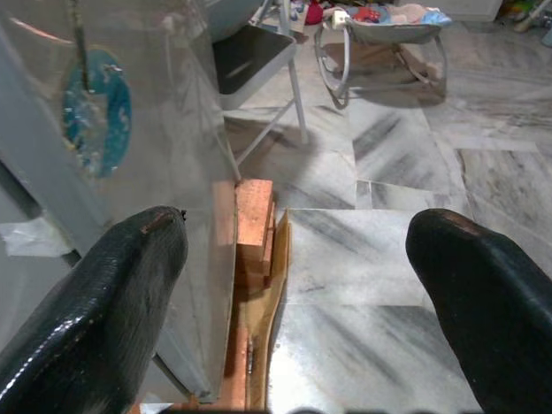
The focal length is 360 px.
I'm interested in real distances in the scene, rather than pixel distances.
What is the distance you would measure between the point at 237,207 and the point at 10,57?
2.317 ft

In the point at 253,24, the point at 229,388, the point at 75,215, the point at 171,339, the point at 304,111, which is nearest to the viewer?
the point at 75,215

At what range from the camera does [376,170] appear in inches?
48.28

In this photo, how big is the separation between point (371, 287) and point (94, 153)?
2.762ft

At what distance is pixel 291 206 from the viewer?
3.667ft

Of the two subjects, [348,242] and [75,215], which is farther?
[348,242]

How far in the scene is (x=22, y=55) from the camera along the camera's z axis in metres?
0.153

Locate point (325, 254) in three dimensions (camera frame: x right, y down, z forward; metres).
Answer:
(0.138, 0.131, 1.001)

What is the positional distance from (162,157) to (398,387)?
725mm

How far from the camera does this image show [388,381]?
78.5cm

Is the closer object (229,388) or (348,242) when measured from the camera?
(229,388)

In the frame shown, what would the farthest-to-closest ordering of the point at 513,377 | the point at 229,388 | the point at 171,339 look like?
the point at 229,388 → the point at 171,339 → the point at 513,377

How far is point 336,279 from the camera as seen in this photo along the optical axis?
950mm

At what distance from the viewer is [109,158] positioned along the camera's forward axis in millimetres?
224

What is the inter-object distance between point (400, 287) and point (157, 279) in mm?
940

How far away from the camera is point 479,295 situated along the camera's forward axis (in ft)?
0.239

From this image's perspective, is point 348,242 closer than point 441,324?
No

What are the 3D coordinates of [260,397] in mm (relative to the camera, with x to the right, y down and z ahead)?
(-31, 379, 718)

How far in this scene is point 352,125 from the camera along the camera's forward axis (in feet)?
4.586

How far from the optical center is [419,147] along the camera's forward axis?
51.60 inches

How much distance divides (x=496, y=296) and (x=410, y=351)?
86.4 centimetres

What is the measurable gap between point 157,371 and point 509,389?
1.428ft

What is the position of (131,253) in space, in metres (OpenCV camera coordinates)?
(-0.028, 0.009, 0.069)
